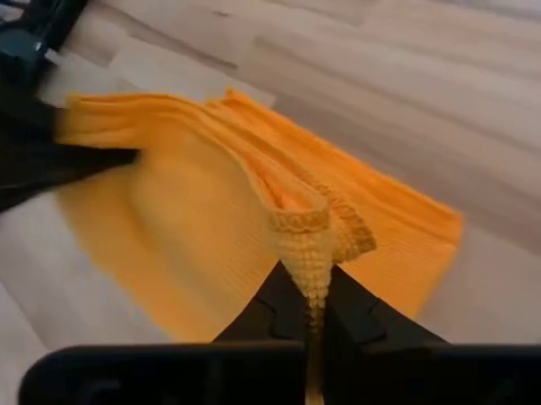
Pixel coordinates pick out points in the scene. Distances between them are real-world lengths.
measured distance the spot at (180, 306) to the spot at (2, 19) - 45.1 centimetres
the spot at (91, 57) distance from viewpoint - 38.9 centimetres
3D distance between the spot at (255, 267) and the spot at (382, 303) - 7.7 centimetres
viewer distance to the spot at (223, 303) - 15.3 centimetres
depth offset the spot at (2, 19) relative to the spot at (255, 267) - 27.7 centimetres
the spot at (382, 303) observed depth - 7.4 centimetres
viewer distance to the spot at (290, 275) - 8.9 centimetres
the spot at (180, 306) depth estimate - 16.5 centimetres
